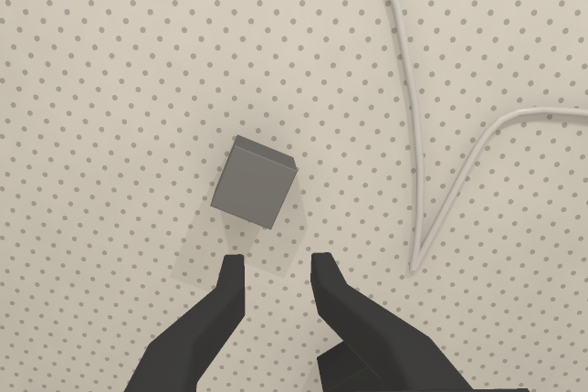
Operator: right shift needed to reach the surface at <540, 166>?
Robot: Yes
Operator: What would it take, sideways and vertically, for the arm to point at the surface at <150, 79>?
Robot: Left 2.5 inches, up 1.7 inches
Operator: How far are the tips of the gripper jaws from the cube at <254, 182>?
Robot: About 3.4 inches
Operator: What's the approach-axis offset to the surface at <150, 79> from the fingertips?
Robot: About 5.0 inches
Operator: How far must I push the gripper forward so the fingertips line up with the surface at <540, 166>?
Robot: About 4.5 inches
